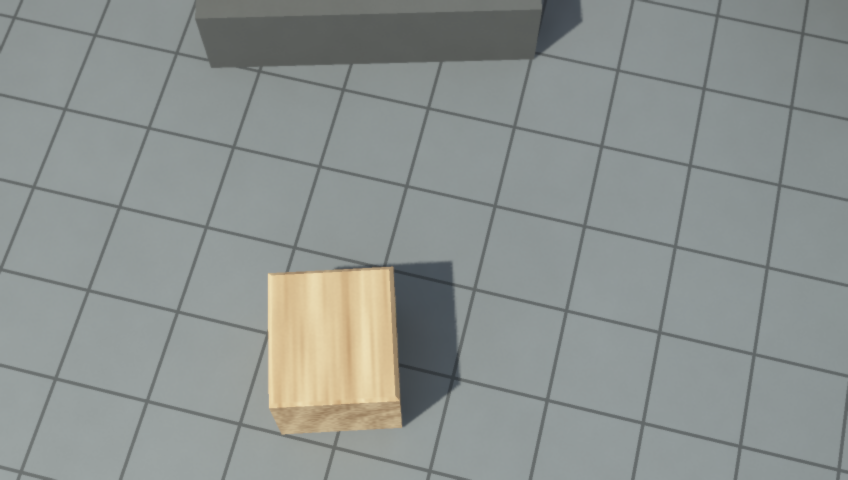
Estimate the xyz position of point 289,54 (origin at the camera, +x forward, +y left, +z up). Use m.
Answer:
(0.371, 0.041, 0.057)

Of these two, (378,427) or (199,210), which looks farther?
(199,210)

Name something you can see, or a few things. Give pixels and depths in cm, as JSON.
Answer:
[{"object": "block", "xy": [333, 350], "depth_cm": 30.9}]

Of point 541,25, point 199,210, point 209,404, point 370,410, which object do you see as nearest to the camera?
point 370,410

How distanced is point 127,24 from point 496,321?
5.96 inches

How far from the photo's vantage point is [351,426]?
1.077ft

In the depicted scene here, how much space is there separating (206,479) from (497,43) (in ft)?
0.507

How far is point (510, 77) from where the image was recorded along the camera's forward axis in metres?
0.375

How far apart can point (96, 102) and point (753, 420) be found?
0.216m

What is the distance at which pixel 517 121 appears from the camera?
0.370 meters

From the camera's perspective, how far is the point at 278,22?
354mm

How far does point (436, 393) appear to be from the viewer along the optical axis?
1.108ft

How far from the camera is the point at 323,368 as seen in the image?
12.11 inches

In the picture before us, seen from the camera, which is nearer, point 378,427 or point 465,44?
point 378,427

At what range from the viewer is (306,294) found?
0.315m

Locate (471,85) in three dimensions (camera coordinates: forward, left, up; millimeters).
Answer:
(374, -15, 48)

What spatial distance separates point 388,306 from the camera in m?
0.314
